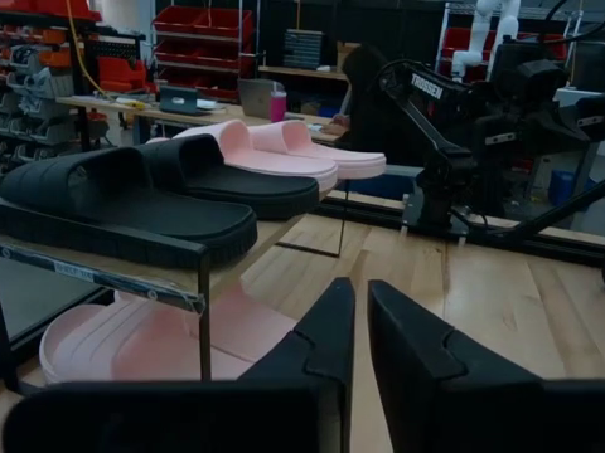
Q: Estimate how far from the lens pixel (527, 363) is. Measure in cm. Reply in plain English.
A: The depth of pixel (527, 363) is 44.6cm.
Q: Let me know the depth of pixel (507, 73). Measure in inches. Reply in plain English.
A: Pixel (507, 73) lies at roughly 22.5in from the camera.
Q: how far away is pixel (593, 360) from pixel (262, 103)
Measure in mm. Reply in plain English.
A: The actual distance between pixel (262, 103) and pixel (593, 360) is close to 2210mm.
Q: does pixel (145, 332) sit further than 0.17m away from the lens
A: yes
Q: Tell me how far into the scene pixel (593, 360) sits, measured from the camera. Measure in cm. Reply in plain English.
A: Pixel (593, 360) has a depth from the camera of 45.5cm.
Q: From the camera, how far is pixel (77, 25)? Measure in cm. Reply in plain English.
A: The camera is separated from pixel (77, 25) by 272.0cm.
